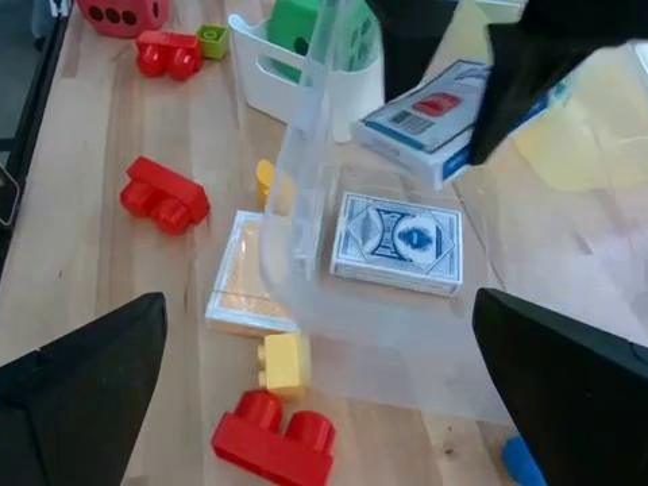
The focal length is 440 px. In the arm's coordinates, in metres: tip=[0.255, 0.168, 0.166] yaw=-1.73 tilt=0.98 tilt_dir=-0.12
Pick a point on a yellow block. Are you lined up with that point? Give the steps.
Yellow block: at (282, 361)
Spot straight below the gripper: (323, 444)
Offset right in the picture ~ -0.022 m
Offset up in the picture ~ 0.044 m
Picture right, in the arm's axes = (cos(yaw), sin(yaw)) = (cos(-1.73), sin(-1.73)) = (-0.159, -0.987)
Picture up, in the arm's axes = (-sin(yaw), cos(yaw)) = (0.987, -0.159)
Move = offset right * picture right + offset up * picture up = -0.022 * (-0.159, -0.987) + 0.044 * (0.987, -0.159) = (0.047, 0.015) m
New position = tip + move = (0.255, 0.168) + (0.047, 0.015) = (0.302, 0.183) m
Distance to move = sqrt(0.047**2 + 0.015**2) = 0.049 m
Lined up (within 0.02 m)? 0.049 >= 0.02, so no
